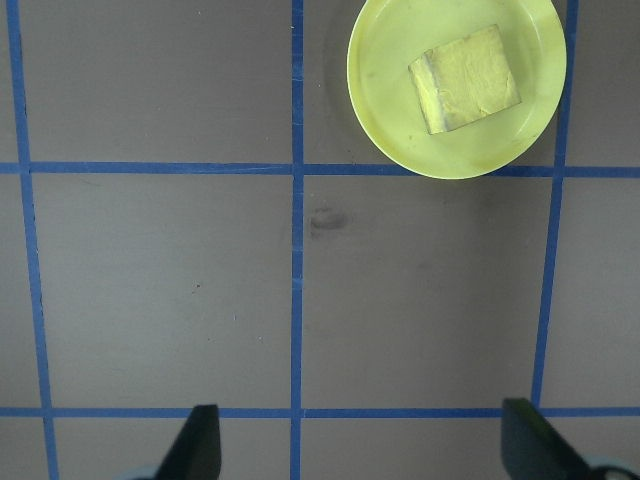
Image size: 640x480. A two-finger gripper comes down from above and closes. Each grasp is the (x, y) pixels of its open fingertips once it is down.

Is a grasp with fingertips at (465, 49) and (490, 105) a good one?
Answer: No

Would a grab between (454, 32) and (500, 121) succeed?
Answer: Yes

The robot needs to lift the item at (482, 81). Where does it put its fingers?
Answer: [[454, 140], [464, 28]]

